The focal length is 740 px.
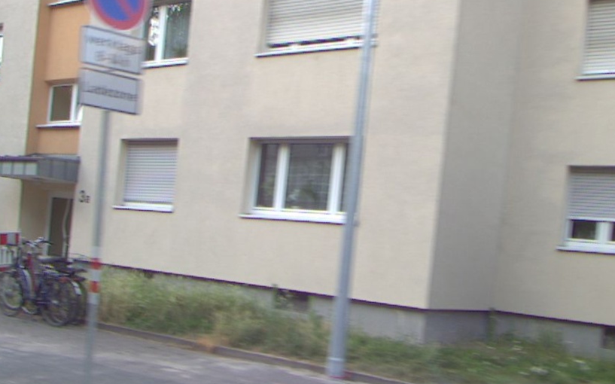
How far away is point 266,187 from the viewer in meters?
13.7

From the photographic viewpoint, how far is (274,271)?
506 inches

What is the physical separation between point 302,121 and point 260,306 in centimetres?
318

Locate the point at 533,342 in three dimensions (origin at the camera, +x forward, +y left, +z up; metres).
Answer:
(11.12, -3.45, -2.21)

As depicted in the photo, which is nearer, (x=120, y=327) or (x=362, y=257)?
(x=120, y=327)

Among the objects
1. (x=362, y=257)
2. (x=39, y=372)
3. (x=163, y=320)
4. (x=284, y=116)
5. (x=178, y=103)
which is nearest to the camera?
(x=39, y=372)

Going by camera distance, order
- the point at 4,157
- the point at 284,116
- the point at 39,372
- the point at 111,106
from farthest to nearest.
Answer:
the point at 4,157
the point at 284,116
the point at 39,372
the point at 111,106

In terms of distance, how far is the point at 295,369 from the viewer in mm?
9175

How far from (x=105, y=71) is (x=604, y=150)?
8715 mm

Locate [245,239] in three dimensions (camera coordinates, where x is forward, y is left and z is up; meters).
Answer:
(13.30, 1.10, -0.82)

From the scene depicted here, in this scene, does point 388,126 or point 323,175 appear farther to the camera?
point 323,175

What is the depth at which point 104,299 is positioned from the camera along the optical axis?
37.6 feet

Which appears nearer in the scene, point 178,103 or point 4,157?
point 178,103

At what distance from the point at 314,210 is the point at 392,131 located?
87.9 inches

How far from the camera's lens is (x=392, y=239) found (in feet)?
37.8

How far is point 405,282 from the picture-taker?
446 inches

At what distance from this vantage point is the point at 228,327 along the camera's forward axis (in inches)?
409

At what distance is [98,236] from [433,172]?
782cm

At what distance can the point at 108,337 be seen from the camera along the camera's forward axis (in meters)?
10.4

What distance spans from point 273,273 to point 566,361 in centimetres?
510

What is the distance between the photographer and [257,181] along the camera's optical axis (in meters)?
13.7

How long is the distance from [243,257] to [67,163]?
516 cm

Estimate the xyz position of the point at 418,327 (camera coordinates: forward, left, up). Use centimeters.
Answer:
(1116, -170, -199)
